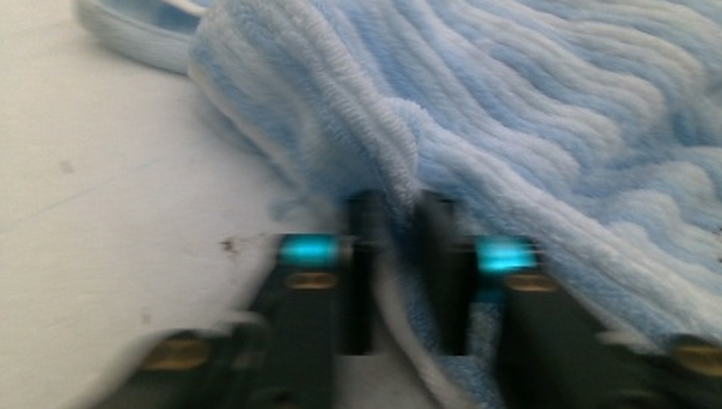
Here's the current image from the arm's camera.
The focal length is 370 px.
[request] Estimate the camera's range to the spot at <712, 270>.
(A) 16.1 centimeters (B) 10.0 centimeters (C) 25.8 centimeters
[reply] B
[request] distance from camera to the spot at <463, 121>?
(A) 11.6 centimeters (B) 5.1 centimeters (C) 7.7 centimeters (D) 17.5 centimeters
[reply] A
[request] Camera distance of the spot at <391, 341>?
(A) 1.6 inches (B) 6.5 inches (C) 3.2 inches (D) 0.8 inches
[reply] C
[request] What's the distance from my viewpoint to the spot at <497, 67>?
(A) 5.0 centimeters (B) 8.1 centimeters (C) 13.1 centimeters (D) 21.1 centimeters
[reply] C
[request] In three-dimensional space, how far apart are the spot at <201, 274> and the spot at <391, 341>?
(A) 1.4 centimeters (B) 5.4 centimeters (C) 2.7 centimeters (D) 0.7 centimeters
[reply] B
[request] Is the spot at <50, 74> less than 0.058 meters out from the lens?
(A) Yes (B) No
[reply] B
